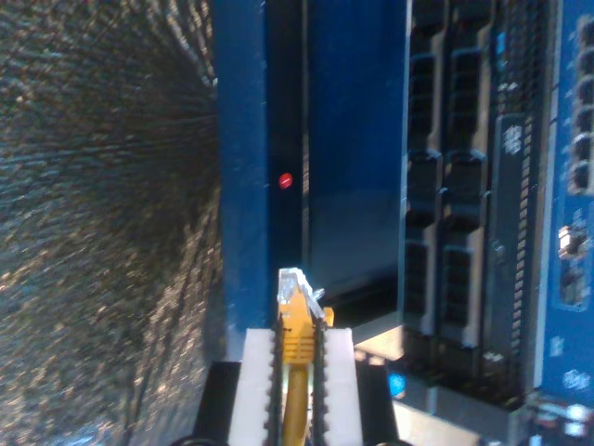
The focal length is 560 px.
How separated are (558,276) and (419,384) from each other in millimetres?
108

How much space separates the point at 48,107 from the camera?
0.296 meters

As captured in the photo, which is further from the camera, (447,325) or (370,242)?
(370,242)

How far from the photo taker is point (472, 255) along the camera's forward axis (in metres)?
0.331

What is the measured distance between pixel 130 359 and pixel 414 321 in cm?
18.0

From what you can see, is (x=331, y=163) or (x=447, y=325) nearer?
(x=447, y=325)

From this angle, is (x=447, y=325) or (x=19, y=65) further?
(x=447, y=325)

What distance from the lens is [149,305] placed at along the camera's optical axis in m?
0.356

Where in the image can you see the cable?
[298,343]

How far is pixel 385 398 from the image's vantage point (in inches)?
7.87

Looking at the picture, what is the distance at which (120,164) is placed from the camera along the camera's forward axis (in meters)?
0.330

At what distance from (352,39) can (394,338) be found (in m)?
0.254

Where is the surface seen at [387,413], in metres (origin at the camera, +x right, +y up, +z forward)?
(0.028, -0.065, 0.192)

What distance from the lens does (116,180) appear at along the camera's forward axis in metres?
0.330

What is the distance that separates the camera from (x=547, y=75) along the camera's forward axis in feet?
0.974

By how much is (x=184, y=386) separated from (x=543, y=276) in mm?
238

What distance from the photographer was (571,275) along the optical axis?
30.9 cm

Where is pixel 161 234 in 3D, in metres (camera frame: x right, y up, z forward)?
(-0.090, -0.009, 0.356)
